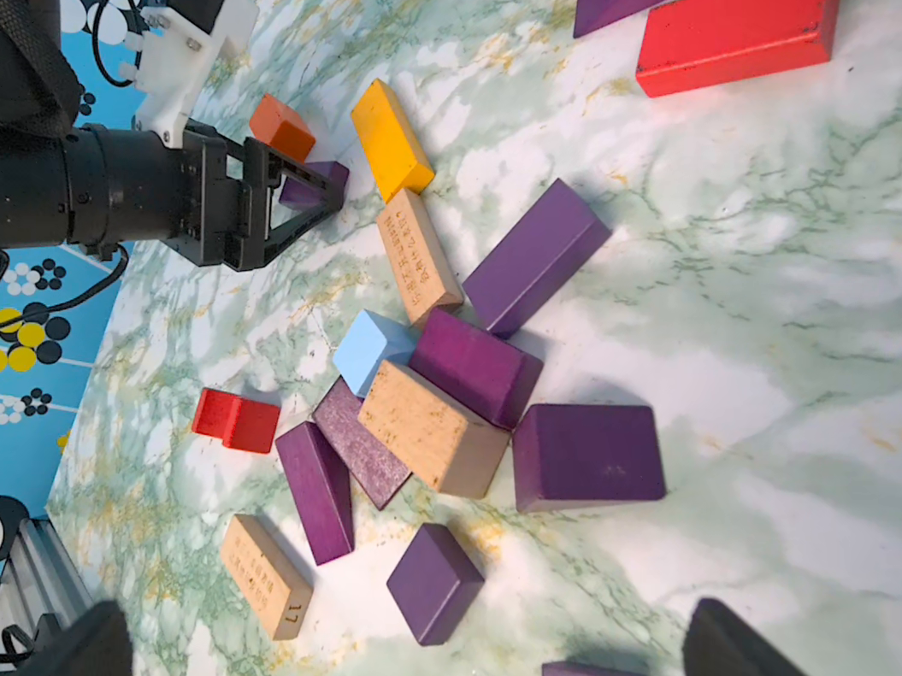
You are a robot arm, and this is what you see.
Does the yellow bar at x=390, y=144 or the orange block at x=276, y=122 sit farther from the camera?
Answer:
The orange block.
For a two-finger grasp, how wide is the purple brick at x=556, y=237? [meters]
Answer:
0.030m.
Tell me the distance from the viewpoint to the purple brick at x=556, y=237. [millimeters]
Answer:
225mm.
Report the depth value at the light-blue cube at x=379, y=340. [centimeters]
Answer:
25.9cm.
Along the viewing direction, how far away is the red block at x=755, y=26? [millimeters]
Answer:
191mm.
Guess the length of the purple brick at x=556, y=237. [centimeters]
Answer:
5.9cm.
